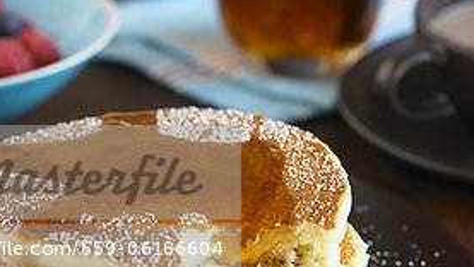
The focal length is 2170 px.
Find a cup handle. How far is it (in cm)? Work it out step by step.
Position in the image: (425, 105)
Edges: (402, 55), (430, 118)
Span in pixels = sqrt((430 - 402)^2 + (118 - 55)^2) = 69 px
Physical span ≈ 2.6 cm
Distance from the camera = focal length * physical span / span in pixels = 2170 * 2.6 / 69 = 81.8 cm
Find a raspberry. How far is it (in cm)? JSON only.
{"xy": [0, 59], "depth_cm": 78.9}
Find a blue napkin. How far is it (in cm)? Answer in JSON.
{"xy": [238, 77], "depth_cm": 85.7}
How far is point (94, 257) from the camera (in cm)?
61.6
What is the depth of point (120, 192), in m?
0.65
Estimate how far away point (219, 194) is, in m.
0.65
